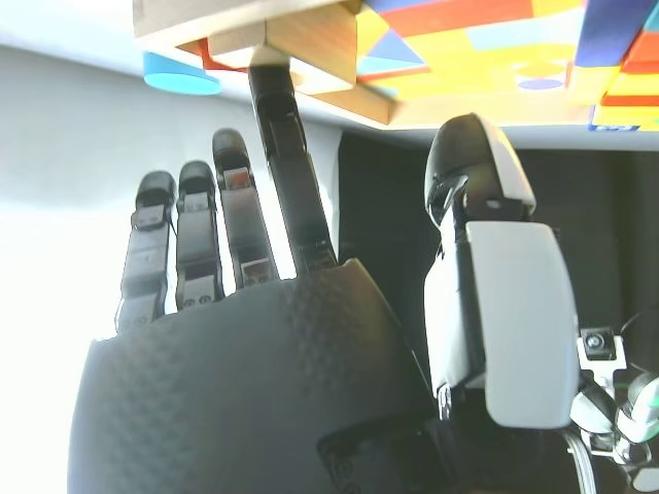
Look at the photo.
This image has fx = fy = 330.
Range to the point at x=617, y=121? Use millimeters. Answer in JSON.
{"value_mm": 189}
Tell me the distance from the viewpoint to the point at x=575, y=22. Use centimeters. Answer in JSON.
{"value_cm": 13.8}
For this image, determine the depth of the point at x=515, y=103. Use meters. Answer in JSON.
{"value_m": 0.263}
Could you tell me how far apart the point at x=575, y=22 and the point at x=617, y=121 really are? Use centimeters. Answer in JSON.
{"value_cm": 8.6}
